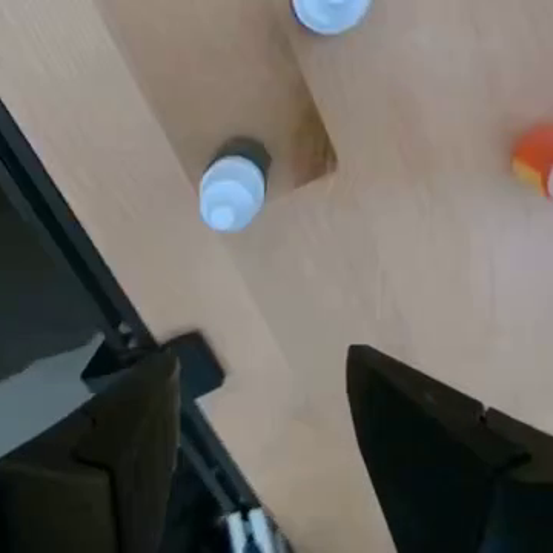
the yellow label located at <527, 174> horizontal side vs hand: Right
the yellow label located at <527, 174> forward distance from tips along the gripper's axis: 48 millimetres
